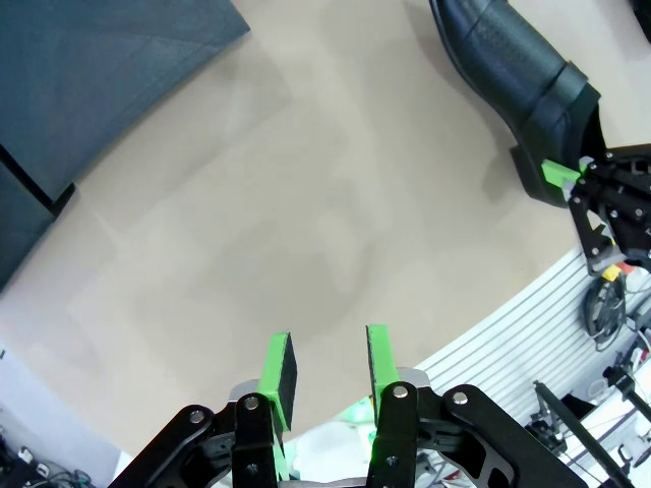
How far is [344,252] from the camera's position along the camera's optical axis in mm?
368

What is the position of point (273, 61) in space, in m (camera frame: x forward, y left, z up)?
(0.294, 0.047, 0.166)

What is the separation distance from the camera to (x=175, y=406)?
0.41m

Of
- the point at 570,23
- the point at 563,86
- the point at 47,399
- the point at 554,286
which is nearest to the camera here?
the point at 563,86

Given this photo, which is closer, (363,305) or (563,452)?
(363,305)

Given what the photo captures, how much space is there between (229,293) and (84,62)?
0.839ft

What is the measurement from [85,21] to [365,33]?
0.777 ft

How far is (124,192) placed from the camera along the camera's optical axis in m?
0.32

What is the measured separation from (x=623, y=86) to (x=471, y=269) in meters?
0.34

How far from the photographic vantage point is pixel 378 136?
1.089 feet

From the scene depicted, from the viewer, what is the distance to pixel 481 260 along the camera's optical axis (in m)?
0.40

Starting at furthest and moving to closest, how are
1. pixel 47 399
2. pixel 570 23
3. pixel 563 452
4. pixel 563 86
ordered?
pixel 47 399
pixel 563 452
pixel 570 23
pixel 563 86

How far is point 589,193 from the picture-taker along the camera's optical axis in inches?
8.75

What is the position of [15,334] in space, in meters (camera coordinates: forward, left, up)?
(0.344, 0.400, -0.110)

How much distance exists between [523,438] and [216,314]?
0.34 metres

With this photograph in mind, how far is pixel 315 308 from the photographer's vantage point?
0.39 metres

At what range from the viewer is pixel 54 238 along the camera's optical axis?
315mm

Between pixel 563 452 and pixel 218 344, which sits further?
pixel 563 452

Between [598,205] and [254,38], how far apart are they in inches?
12.21

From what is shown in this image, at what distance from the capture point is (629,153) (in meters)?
0.21

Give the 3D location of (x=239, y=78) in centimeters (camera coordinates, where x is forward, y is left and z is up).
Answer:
(29.5, 7.7, 15.1)

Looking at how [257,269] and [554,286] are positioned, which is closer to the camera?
[257,269]

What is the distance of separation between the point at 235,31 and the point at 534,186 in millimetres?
308
